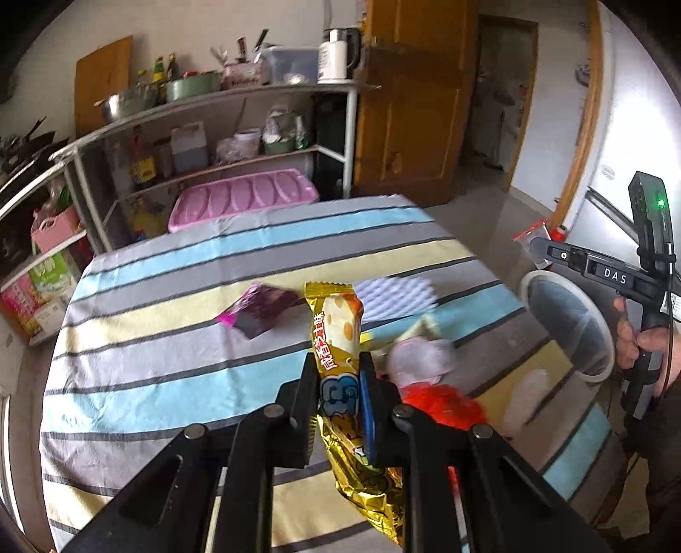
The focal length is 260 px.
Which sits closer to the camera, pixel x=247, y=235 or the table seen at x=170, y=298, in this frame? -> the table seen at x=170, y=298
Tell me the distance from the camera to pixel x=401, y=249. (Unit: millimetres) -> 329 mm
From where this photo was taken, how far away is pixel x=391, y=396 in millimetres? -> 86 mm
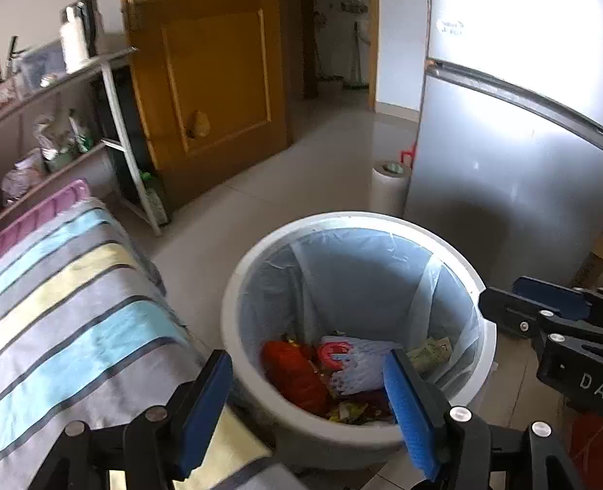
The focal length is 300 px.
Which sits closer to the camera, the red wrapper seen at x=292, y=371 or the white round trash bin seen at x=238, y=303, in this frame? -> the white round trash bin
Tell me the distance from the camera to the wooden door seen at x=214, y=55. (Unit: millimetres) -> 1030 mm
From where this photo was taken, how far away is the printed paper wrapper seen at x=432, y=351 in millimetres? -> 272 mm
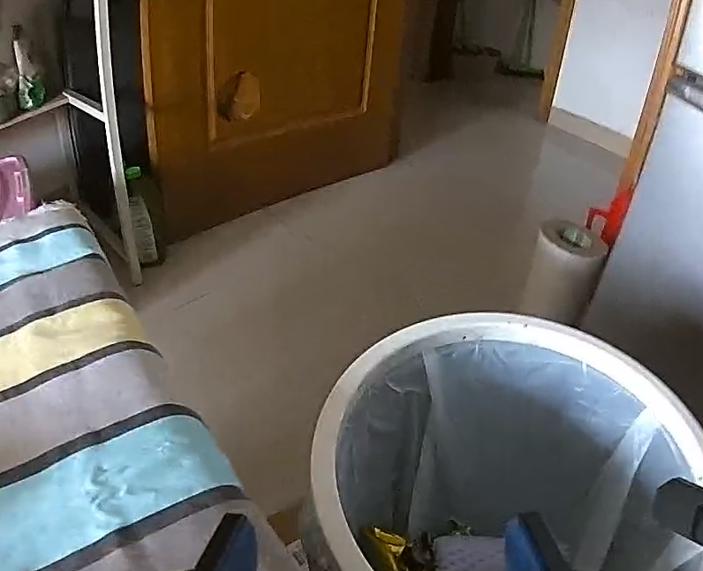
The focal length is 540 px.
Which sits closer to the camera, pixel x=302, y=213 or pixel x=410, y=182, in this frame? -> pixel x=302, y=213
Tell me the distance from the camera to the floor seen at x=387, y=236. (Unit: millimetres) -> 1363 mm
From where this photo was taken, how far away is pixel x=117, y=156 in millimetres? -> 961 mm
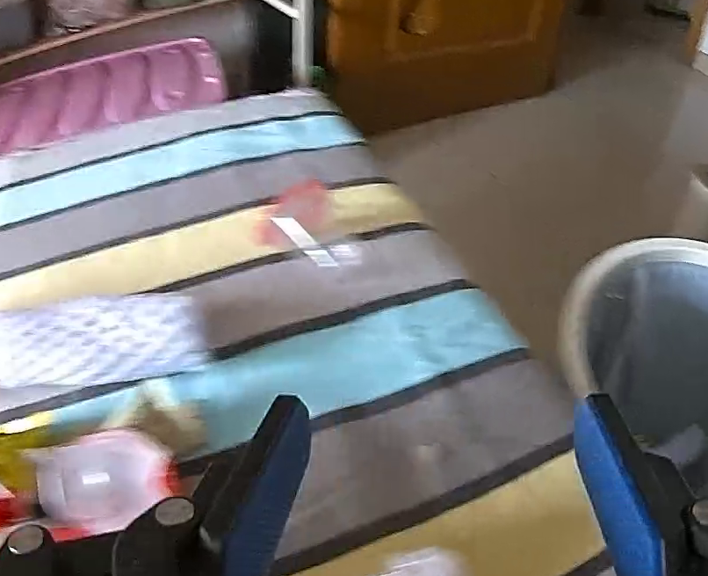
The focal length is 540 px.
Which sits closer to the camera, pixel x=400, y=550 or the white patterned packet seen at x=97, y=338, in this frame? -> pixel x=400, y=550
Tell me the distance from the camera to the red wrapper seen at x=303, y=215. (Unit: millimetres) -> 268 mm
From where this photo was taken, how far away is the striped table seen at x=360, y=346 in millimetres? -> 247 mm
